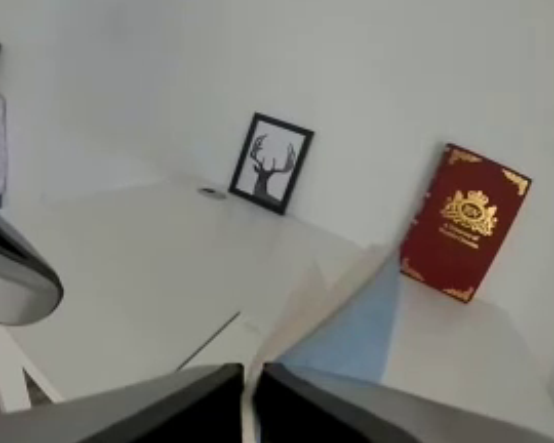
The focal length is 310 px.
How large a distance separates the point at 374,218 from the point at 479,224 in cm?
20.8

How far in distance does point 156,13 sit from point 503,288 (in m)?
1.094

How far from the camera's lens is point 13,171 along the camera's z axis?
1.144 m

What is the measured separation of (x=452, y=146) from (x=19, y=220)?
2.357ft

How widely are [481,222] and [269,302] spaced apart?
432mm

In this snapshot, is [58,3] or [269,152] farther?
[58,3]

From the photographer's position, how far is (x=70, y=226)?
379 mm

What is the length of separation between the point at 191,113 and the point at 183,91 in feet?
0.218

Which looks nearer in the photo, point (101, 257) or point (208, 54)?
point (101, 257)

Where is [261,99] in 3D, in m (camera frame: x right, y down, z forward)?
(-0.034, -0.281, 0.683)

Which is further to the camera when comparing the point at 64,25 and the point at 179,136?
the point at 64,25

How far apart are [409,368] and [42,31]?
1544mm

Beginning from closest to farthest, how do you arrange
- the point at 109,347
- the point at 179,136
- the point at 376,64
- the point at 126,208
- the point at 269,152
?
the point at 109,347, the point at 126,208, the point at 376,64, the point at 269,152, the point at 179,136

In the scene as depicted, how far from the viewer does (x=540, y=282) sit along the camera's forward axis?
0.536 meters

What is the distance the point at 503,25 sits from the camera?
473 millimetres

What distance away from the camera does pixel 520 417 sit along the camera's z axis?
11.22 inches

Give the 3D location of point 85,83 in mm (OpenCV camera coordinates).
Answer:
(-635, -463, 872)

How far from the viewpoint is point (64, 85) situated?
2.990ft

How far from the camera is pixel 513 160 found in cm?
52.2

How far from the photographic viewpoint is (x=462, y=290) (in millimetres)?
558

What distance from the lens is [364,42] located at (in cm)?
58.0

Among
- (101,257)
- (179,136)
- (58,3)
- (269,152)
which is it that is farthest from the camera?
(58,3)

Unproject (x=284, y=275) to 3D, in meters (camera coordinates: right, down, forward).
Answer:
(0.011, 0.079, 0.445)
